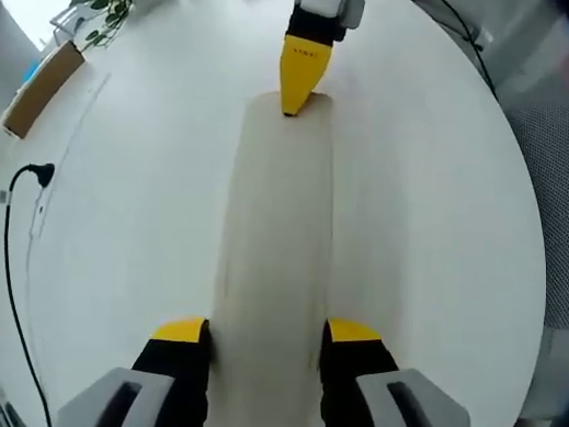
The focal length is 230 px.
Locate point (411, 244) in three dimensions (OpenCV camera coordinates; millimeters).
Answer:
(82, 20, 132)

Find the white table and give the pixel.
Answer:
(129,223)

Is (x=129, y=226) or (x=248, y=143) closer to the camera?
(x=248, y=143)

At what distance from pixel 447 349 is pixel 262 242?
0.467 ft

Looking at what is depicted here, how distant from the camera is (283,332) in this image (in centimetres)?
9.4

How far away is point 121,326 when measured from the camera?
13.0cm

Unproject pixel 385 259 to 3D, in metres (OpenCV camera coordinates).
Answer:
(0.062, 0.028, 0.131)

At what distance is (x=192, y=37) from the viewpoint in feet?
0.827

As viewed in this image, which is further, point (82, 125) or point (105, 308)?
point (82, 125)

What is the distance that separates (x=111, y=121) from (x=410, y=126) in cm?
32.1

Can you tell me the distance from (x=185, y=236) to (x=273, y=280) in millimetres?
81

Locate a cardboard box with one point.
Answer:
(36, 86)

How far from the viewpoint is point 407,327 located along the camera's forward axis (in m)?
0.116

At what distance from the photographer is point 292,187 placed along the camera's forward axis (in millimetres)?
115

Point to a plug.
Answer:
(44, 173)

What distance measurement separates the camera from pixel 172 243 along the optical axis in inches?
5.86

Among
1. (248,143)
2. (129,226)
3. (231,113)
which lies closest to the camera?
(248,143)

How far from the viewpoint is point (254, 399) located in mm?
83

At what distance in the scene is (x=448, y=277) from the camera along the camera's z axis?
0.122 meters

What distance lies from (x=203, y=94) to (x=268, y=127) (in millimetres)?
117
